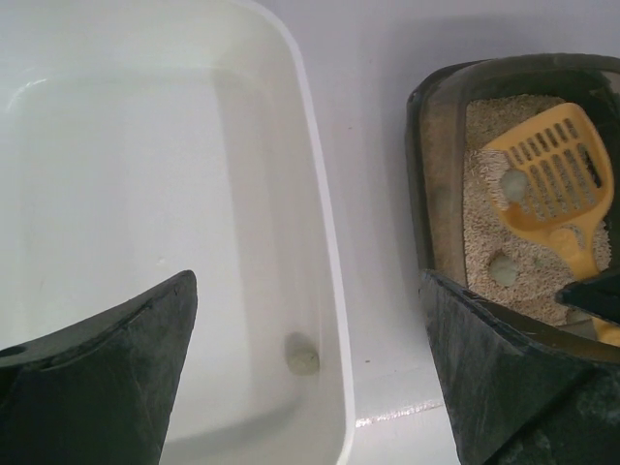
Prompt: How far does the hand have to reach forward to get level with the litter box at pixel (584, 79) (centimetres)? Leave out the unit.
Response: 31.1

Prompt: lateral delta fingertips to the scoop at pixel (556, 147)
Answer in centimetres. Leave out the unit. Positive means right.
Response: 23.1

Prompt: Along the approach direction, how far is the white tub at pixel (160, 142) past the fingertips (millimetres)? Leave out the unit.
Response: 249

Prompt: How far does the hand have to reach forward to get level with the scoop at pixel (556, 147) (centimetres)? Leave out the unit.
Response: 20.2

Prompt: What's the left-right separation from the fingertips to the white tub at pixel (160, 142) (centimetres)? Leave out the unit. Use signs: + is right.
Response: -15.9

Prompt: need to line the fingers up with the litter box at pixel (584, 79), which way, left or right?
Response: right

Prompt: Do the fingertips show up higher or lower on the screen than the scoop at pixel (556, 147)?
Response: lower

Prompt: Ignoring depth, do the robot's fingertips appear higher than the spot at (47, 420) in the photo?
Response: yes

